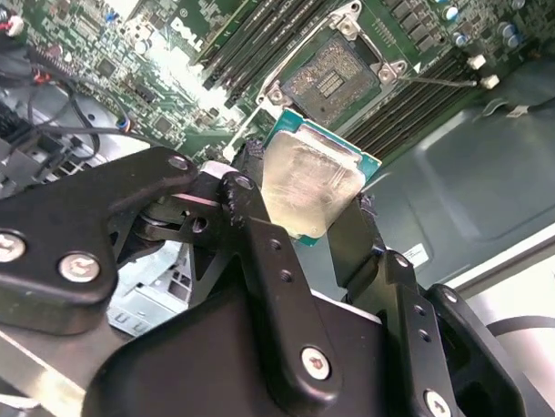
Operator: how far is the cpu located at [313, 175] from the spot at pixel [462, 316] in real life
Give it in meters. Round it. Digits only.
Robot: 0.07
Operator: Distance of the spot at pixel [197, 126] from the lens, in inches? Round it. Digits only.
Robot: 12
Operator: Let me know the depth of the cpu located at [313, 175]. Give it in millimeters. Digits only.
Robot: 143
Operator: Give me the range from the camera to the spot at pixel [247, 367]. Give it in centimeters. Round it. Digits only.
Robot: 6
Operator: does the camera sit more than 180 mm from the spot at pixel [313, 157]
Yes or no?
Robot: no
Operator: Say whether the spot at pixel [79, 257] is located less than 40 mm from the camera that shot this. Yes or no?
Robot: no
